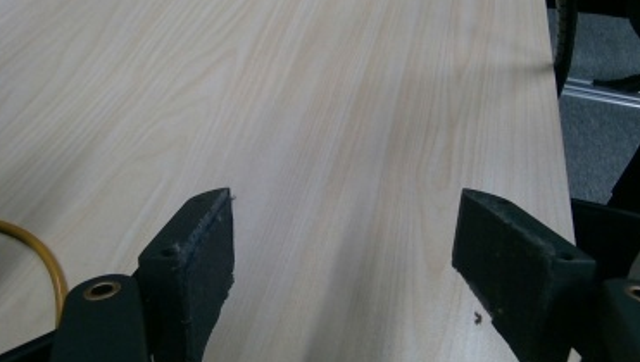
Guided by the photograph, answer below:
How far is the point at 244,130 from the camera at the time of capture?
0.237 metres

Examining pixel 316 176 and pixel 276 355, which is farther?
pixel 316 176

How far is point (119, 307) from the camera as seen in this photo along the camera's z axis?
6.2cm

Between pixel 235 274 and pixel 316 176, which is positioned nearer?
pixel 235 274

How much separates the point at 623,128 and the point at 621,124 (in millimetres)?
15

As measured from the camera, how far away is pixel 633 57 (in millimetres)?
1361

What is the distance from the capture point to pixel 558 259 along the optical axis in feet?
0.226

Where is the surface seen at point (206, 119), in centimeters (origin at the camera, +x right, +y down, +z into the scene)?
(-7.4, -4.0, 24.2)

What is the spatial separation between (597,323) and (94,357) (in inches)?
3.29

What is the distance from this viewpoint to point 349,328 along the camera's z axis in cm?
16.6

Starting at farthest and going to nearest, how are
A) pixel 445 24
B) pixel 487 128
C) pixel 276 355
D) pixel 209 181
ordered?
pixel 445 24 → pixel 487 128 → pixel 209 181 → pixel 276 355

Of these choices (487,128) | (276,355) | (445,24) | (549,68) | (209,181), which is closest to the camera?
(276,355)

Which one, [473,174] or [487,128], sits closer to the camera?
[473,174]

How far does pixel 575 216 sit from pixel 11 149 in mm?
504

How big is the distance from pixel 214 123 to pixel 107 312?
19.3 cm

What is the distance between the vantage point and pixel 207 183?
0.697ft

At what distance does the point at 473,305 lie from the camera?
173mm

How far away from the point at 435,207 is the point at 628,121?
1.327 m

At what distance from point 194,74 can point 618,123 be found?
135.4 centimetres

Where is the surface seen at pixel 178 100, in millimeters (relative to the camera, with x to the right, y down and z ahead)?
(-97, -55, 253)

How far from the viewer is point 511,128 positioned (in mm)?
241

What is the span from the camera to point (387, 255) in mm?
187

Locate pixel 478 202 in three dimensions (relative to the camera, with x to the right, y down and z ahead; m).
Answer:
(0.039, 0.005, 0.093)
